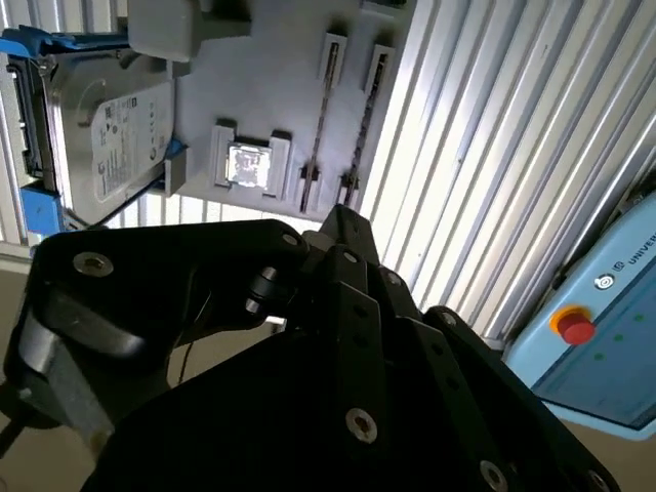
- What distance is the spot at <27, 66> from the camera at, in inches?
- About 7.1 in from the camera.
- In this picture, how far from the camera is the spot at <359, 119>, in inches?
- Somewhere near 13.0 in.
- distance camera the spot at <183, 73>
Give it in inches.
- Roughly 12.0 in.
- Pick the nearer of the spot at <169, 18> and the spot at <337, 328>.
- It's the spot at <337, 328>.
- Length of the straight line joining the spot at <48, 48> and the spot at <559, 408>, in inches?
- Somewhere around 21.2 in.
- Which sits further from the lens, the spot at <559, 408> or the spot at <48, 48>?
- My answer is the spot at <559, 408>.
